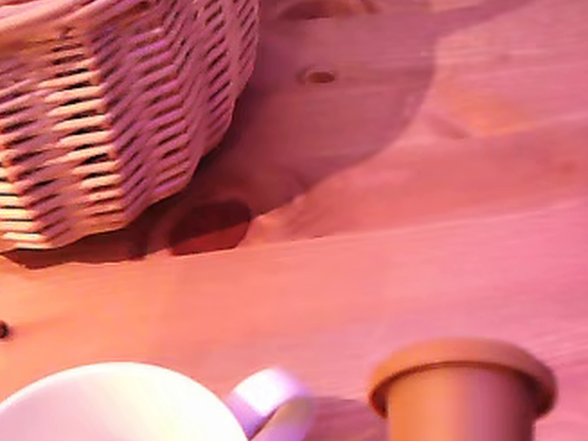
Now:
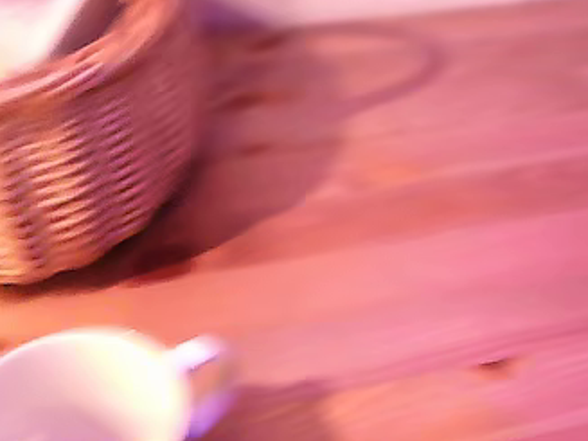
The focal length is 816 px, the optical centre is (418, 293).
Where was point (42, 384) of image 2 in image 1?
[64, 422]
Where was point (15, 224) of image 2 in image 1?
[31, 182]
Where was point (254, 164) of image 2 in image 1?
[324, 98]
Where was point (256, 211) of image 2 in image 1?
[326, 161]
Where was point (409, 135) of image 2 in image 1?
[514, 68]
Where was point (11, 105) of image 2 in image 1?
[21, 30]
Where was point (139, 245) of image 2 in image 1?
[183, 200]
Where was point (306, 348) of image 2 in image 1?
[393, 351]
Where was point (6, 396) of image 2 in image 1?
out of view
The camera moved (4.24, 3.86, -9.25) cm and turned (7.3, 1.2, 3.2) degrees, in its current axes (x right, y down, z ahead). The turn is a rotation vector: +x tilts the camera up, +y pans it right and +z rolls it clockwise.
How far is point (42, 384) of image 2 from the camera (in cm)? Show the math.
Same point in image 1: (64, 422)
Lens distortion: small
Corrected for the turn = (64, 422) rotated by (-7.3, -1.2, -3.2) degrees = (43, 554)
Parallax in y = 554 - 384 = 170 px
Pixels from centre = 554 - 293 = 261 px
Depth = (focal length × move down - pixels from centre × move ahead) / parallax = (816 × 3.86 - 261 × (-9.25)) / 170 = (3149.76 - (-2414.25)) / 170 = 5564.01 / 170 = 32.7 cm
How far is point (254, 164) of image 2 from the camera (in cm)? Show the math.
Same point in image 1: (324, 98)
Lens distortion: small
Corrected for the turn = (324, 98) rotated by (-7.3, -1.2, -3.2) degrees = (301, 211)
Parallax in x = 301 - 254 = 47 px
Pixels from centre = 301 - 418 = -117 px
Depth = (focal length × move right - pixels from centre × move ahead) / parallax = (816 × 4.24 - (-117) × (-9.25)) / 47 = (3459.84 - 1082.25) / 47 = 2377.59 / 47 = 50.6 cm
